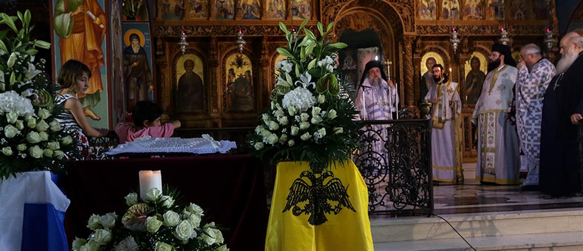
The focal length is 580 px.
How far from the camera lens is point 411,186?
5.67 metres

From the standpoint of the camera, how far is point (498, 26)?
12.6m

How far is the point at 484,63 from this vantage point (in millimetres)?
12766

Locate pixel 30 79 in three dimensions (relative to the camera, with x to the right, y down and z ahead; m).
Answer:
(-1.77, -0.31, 3.96)

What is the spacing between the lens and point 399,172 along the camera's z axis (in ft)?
18.8

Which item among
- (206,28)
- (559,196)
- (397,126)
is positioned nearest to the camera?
(397,126)

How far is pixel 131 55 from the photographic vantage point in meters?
11.1

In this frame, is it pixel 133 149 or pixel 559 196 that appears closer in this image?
pixel 133 149

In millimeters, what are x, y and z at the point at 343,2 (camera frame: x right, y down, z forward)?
(1070, -2534, 12094)

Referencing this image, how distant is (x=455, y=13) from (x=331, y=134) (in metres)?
9.48

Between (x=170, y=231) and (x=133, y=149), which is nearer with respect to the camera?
(x=170, y=231)

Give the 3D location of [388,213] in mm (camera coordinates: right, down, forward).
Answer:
(951, 855, 5715)

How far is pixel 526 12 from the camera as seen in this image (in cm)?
1280

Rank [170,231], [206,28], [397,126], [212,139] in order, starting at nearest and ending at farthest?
[170,231]
[212,139]
[397,126]
[206,28]

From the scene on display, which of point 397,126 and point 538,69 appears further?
point 538,69

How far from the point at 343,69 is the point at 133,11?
4.43 metres

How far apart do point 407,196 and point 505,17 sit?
8.37 meters

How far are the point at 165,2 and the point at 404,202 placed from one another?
25.8 ft

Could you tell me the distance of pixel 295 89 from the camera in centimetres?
409

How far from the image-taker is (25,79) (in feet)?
12.9

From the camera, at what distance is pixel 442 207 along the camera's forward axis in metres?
6.38

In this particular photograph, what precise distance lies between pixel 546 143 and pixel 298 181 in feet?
13.9

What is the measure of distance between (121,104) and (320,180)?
20.1ft
